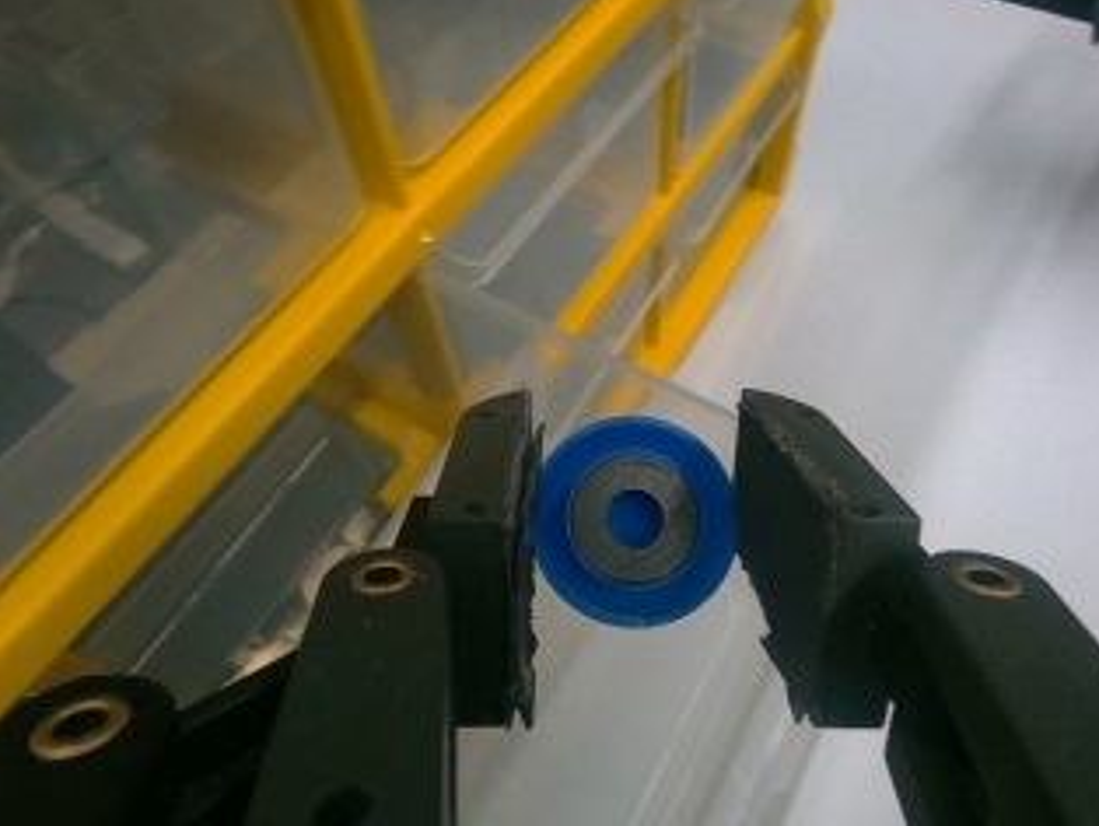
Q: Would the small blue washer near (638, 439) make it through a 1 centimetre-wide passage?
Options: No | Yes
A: No
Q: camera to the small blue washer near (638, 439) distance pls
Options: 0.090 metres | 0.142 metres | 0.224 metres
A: 0.090 metres
